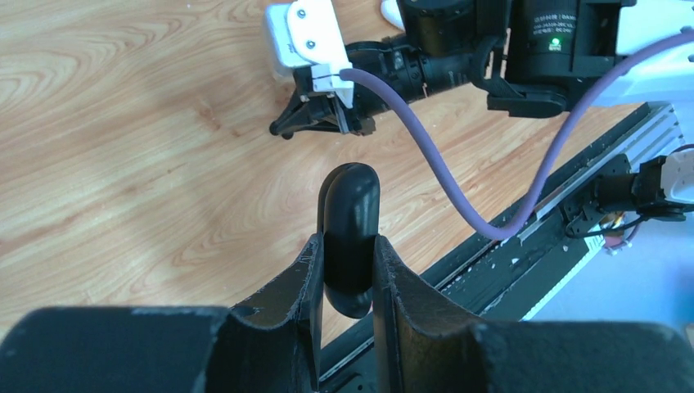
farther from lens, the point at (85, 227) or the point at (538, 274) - the point at (538, 274)
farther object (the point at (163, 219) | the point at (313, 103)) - the point at (163, 219)
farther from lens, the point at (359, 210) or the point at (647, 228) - the point at (647, 228)
